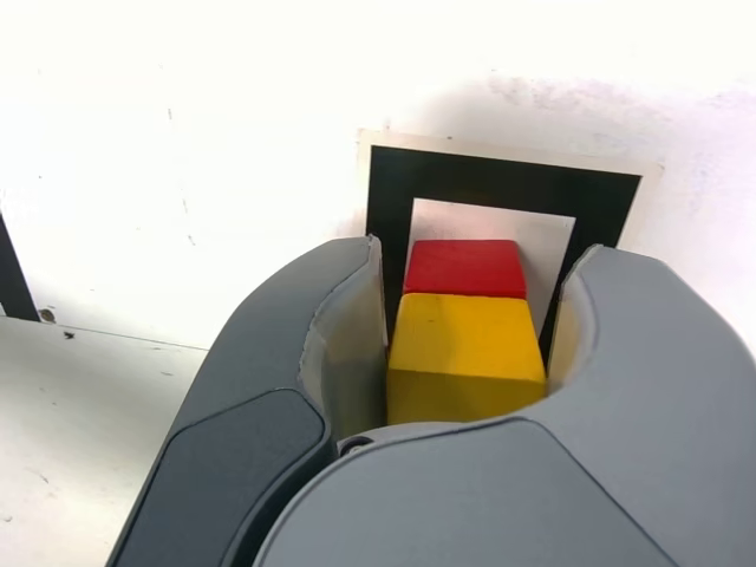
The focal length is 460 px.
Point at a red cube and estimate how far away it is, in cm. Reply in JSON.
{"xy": [484, 268], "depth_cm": 15.8}
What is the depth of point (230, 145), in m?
0.177
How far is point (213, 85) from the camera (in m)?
0.167
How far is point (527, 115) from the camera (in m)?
0.156
